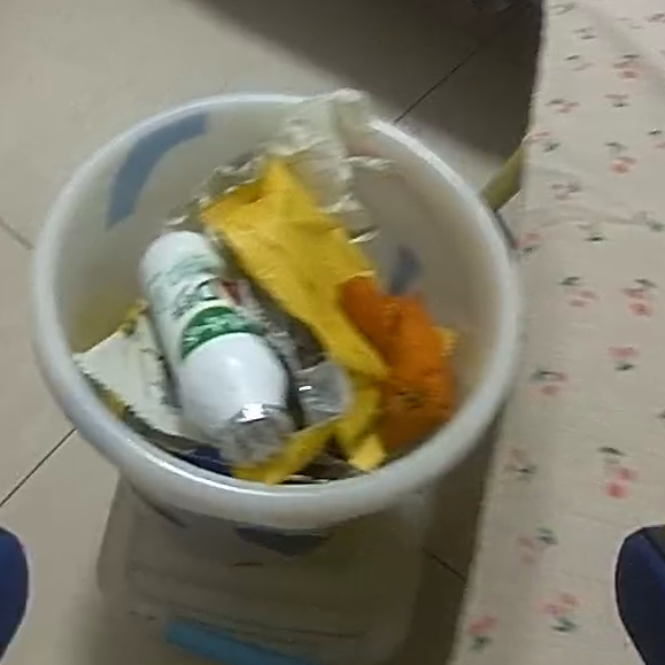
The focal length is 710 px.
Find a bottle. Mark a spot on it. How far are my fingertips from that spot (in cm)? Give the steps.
Where the fingertips would meet: at (319, 522), depth ≈ 13.1 cm
Bottle: at (230, 378), depth ≈ 24.2 cm
Ahead = object depth − fingertip depth = 24.2 − 13.1 = 11.1 cm
Right of the fingertips ≈ -3.1 cm
Down from the fingertips ≈ -2.1 cm
Straight-line distance = √(ahead² + right² + down²) = √(11.1² + (-3.1)² + (-2.1)²) = 11.7 cm
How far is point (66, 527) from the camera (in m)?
0.50
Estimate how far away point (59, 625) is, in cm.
46.0
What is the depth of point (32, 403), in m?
0.54
